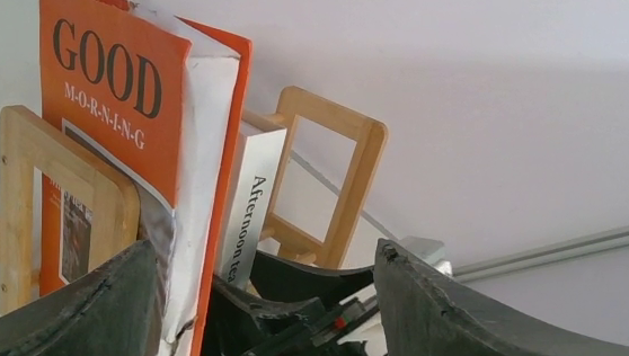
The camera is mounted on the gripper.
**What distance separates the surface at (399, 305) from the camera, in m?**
0.121 m

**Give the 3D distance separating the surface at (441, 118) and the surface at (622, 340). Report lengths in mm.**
500 mm

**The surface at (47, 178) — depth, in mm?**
316 mm

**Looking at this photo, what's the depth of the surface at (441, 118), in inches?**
30.0 in

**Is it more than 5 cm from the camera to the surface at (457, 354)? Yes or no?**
Yes

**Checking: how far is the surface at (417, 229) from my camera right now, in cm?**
100.0 cm

